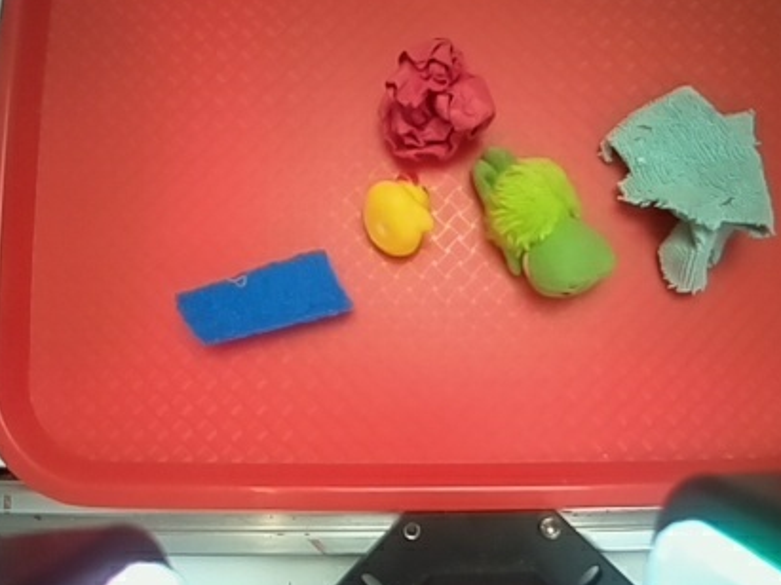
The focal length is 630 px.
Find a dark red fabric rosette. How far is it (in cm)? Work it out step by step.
Location: (432, 99)
Edges: (404, 52), (456, 155)
Span in pixels = sqrt((456 - 404)**2 + (155 - 52)**2) = 115 px
True span ~ 5.0 cm
Distance from the camera = focal length * true span / span in pixels = 630 * 5.0 / 115 = 27.4 cm
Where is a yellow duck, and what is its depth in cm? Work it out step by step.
Location: (398, 217)
Edges: (399, 179), (399, 259)
Span in pixels = 259 - 179 = 80 px
True span ~ 3.5 cm
Distance from the camera = focal length * true span / span in pixels = 630 * 3.5 / 80 = 27.6 cm
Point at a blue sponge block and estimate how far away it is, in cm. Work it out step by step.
Location: (263, 299)
Edges: (187, 326), (336, 280)
Span in pixels = sqrt((336 - 187)**2 + (326 - 280)**2) = 156 px
True span ~ 7.2 cm
Distance from the camera = focal length * true span / span in pixels = 630 * 7.2 / 156 = 29.1 cm
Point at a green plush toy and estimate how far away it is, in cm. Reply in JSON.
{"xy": [540, 228], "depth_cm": 26.6}
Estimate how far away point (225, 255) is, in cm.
29.3
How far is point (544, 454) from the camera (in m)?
0.290
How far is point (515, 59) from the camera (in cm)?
30.0
